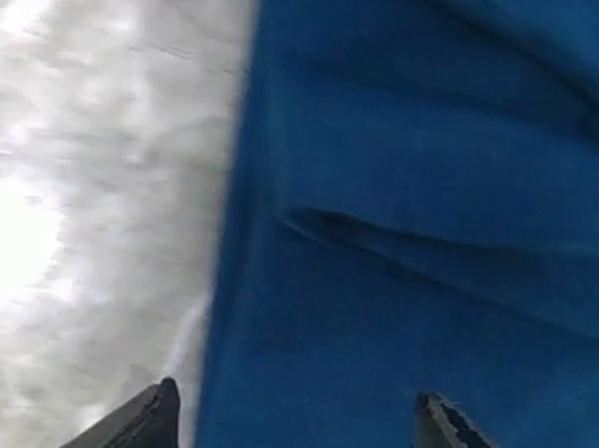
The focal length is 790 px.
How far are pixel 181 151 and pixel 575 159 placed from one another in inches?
3.69

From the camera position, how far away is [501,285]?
192 millimetres

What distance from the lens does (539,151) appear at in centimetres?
18.4

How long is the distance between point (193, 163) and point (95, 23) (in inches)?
1.49

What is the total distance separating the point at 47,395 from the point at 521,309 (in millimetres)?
126

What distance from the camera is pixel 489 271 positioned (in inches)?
7.48

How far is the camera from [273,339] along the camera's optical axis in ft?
0.669

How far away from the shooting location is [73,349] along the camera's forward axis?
0.668ft

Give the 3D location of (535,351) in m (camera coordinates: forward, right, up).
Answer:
(0.213, 0.066, -0.035)

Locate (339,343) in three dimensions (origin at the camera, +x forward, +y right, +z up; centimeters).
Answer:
(20.7, 1.1, -3.2)

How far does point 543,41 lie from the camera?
0.184 meters

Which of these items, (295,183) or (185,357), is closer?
(295,183)

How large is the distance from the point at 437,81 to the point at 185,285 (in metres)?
0.081

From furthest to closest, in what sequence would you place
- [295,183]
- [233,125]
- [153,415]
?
[233,125]
[295,183]
[153,415]

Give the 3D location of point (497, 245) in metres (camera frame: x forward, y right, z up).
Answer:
(0.181, 0.046, -0.005)

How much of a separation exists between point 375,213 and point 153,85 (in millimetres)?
60

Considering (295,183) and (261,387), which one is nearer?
(295,183)

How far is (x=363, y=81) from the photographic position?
0.186 metres

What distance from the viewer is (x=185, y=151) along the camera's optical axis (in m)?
0.193

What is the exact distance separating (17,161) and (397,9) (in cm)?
9.5

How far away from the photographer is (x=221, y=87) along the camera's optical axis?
0.623ft

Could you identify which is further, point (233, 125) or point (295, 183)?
point (233, 125)

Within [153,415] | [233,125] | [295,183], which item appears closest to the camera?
[153,415]
